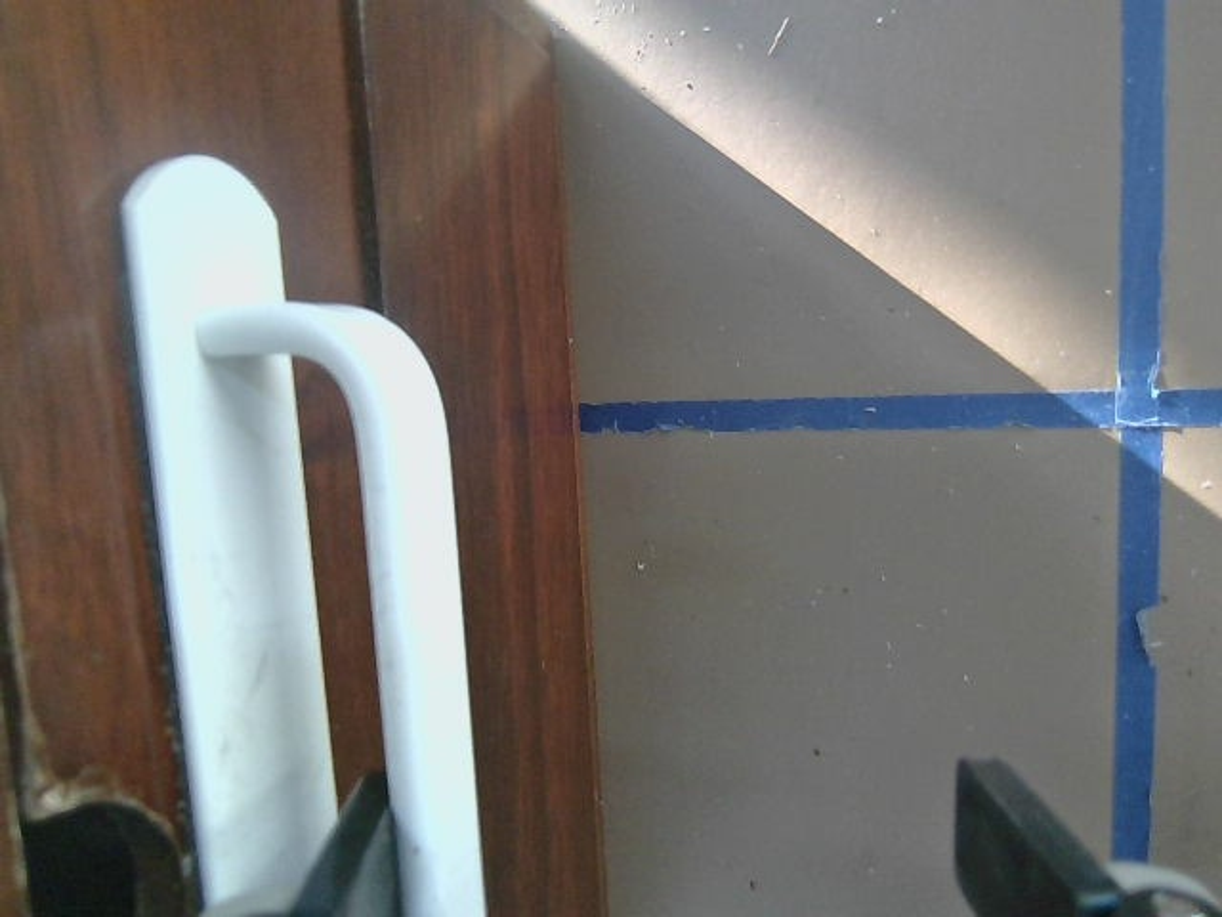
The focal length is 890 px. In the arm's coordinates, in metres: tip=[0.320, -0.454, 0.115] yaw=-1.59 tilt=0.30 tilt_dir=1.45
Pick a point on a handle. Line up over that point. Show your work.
Handle: at (218, 325)
Going straight down, the gripper lands at: (771, 620)
Error right in the image ≈ -0.052 m
Error up in the image ≈ 0.081 m
Image right, in the arm's axes = (cos(yaw), sin(yaw)) = (cos(-1.59), sin(-1.59)) = (-0.019, -1.000)
Image up, in the arm's axes = (-sin(yaw), cos(yaw)) = (1.000, -0.019)
Move = error right * image right + error up * image up = -0.052 * (-0.019, -1.000) + 0.081 * (1.000, -0.019) = (0.082, 0.050) m
New position = tip + move = (0.320, -0.454) + (0.082, 0.050) = (0.402, -0.404) m
Length of the move = sqrt(0.082^2 + 0.050^2) = 0.096 m
Lined up before the move (within 0.02 m)? 0.096 >= 0.02, so no
